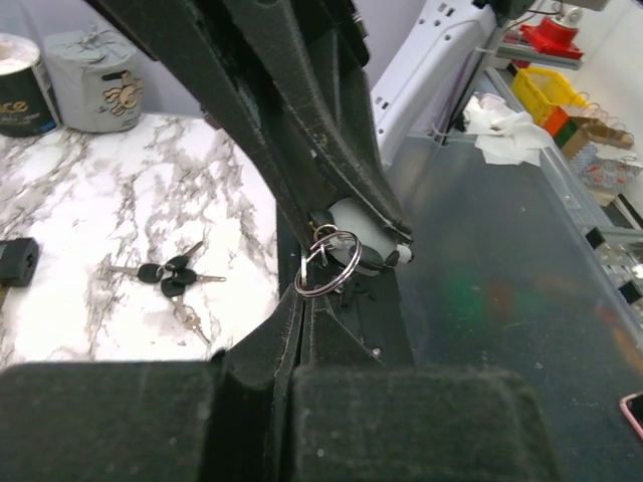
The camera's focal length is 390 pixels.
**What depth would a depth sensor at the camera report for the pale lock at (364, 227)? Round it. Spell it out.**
twelve centimetres

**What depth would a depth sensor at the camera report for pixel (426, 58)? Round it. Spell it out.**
forty centimetres

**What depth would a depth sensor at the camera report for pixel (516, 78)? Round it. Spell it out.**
two hundred forty-six centimetres

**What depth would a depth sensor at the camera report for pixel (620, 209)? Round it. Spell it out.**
two hundred eleven centimetres

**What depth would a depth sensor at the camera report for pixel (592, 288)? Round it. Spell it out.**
sixty-two centimetres

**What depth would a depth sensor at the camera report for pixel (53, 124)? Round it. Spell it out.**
fifty-eight centimetres

